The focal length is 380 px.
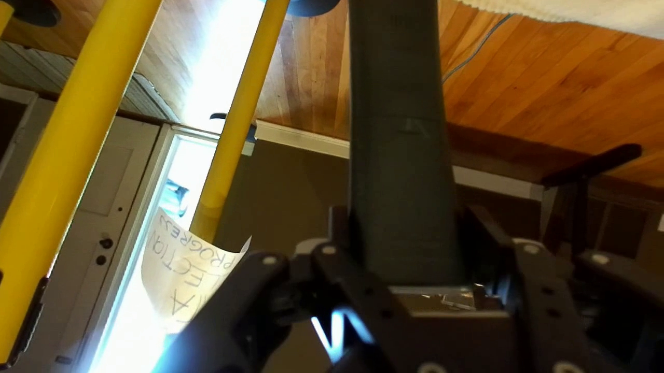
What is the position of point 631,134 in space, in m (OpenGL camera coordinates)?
(1.242, 0.221, -1.595)

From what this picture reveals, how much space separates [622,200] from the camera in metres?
2.290

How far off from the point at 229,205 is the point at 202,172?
70.8 centimetres

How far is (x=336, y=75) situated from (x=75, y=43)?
142.1 cm

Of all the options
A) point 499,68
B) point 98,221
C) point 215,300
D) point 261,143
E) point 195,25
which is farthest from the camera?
point 98,221

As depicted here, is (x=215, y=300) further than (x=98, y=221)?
No

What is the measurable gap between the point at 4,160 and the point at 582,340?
363.2 centimetres

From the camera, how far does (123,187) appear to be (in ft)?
9.206

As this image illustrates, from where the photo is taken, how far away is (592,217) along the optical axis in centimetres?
230.4

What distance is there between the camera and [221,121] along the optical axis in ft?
8.562

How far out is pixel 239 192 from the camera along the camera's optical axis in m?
2.417

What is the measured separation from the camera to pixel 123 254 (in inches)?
107.22

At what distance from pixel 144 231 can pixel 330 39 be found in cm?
216.6

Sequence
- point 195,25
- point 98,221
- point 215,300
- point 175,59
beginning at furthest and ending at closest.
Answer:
point 98,221 > point 175,59 > point 195,25 > point 215,300

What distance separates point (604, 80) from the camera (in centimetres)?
130.1

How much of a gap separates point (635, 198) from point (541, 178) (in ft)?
1.806

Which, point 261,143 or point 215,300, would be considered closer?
point 215,300

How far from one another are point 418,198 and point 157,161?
3019mm

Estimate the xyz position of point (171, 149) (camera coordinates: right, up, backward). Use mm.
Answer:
(-1247, 292, -2902)

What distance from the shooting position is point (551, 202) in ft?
7.542

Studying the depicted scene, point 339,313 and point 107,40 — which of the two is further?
point 107,40

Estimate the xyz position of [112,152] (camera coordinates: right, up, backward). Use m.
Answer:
(-1.666, 0.267, -2.849)

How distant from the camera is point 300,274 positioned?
0.119 metres
